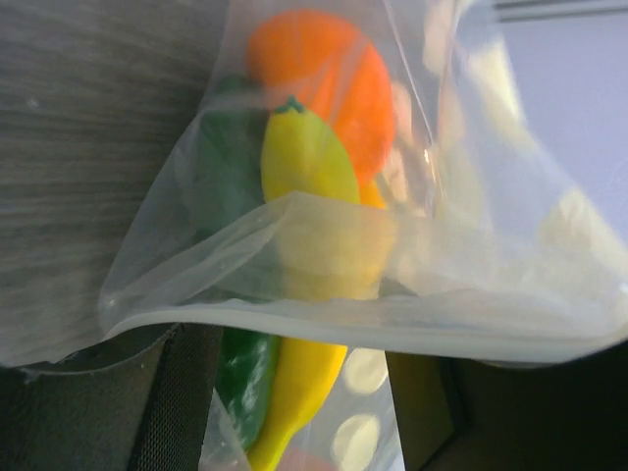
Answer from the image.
- depth from camera for the surface at column 125, row 29
In metres, please.
- Roughly 0.156m
- Estimate the real-world distance between the surface at column 48, row 143 and the surface at column 154, row 93. In metres, please.
- Roughly 0.051m
- Report the point-to-point distance between the surface at column 125, row 29 and the surface at column 200, row 38. In metres, please.
- Roughly 0.040m
- Estimate the true distance between the surface at column 197, row 16 and the surface at column 168, row 178. In metres, please.
- Roughly 0.079m
- Is it the case that the surface at column 48, row 143 lies farther from the camera than the surface at column 168, row 178? (yes/no)
- No
